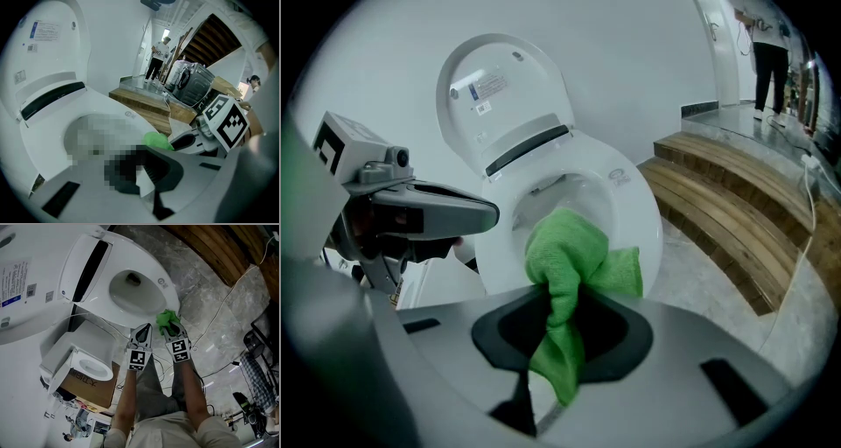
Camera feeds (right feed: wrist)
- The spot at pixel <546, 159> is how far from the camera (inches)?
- 14.4 in
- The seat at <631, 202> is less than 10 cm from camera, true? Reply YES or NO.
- NO
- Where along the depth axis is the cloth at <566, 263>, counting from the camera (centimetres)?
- 9.7 cm
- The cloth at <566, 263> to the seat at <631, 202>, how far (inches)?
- 5.2 in
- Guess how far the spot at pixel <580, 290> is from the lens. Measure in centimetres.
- 9.3 cm
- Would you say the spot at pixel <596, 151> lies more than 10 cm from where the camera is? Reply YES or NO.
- YES
